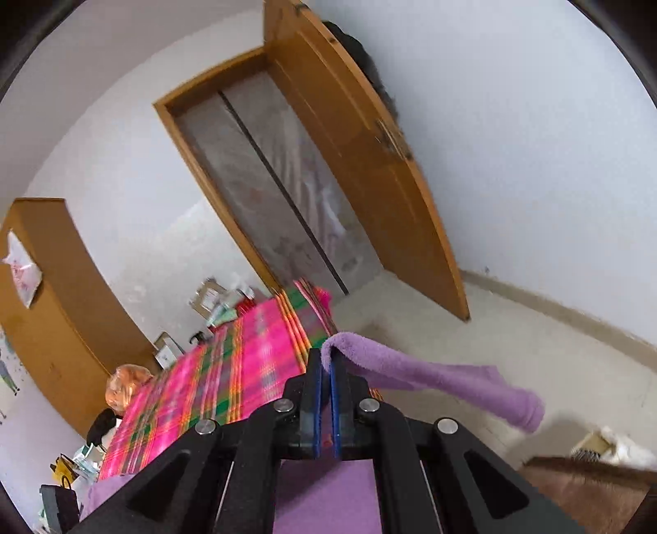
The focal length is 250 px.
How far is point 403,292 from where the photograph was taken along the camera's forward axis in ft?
4.775

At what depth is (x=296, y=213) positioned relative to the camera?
1656 mm

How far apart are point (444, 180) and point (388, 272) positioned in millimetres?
798

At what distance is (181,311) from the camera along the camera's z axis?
4.857 ft

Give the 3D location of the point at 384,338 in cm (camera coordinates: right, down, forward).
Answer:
(30.3, 25.6, 126.3)

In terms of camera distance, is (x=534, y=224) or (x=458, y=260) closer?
(x=534, y=224)

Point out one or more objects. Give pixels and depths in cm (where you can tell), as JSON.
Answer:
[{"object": "purple cloth", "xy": [451, 385]}, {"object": "wooden wardrobe", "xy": [52, 309]}, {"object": "wooden door", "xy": [369, 164], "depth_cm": 103.1}]

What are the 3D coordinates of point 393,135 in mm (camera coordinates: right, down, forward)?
(243, -547, 758)

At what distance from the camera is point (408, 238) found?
1168 mm

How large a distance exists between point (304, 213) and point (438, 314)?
1.070 metres

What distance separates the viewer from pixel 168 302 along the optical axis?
1433mm

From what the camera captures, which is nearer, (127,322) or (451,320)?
(451,320)

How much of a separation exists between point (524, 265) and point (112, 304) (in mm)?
2379

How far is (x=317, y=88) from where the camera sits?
880mm

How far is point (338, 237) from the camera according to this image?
1775 millimetres

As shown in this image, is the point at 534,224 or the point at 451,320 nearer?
the point at 534,224

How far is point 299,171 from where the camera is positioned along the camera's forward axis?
60.48 inches

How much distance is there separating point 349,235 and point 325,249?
20.0cm
